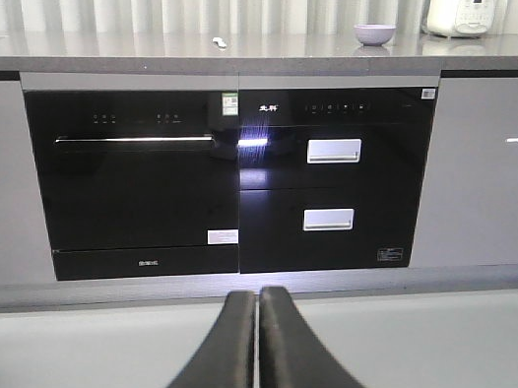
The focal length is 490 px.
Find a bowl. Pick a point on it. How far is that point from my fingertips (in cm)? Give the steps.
Where the fingertips would meet: pixel (254, 319), depth ≈ 12.0 cm
Bowl: pixel (373, 35), depth ≈ 152.8 cm
Ahead = object depth - fingertip depth = 152.8 - 12.0 = 140.8 cm
Right of the fingertips ≈ 37.3 cm
Down from the fingertips ≈ -53.7 cm
Distance = √(ahead² + right² + down²) = √(140.8² + 37.3² + (-53.7)²) = 155.2 cm
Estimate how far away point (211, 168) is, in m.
1.454
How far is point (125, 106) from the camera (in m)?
1.352
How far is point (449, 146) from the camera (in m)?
1.499
